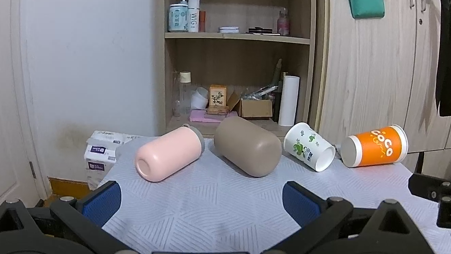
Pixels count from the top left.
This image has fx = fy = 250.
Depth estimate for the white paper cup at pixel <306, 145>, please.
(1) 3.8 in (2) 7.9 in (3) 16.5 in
3
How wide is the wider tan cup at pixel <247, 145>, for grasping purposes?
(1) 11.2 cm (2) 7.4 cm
2
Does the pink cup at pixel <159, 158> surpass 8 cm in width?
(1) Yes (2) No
2
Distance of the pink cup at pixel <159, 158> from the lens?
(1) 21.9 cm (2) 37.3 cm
2
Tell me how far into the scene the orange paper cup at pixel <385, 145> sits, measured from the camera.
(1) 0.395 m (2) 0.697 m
1
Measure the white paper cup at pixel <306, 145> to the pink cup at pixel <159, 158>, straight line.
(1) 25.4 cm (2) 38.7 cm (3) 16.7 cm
1
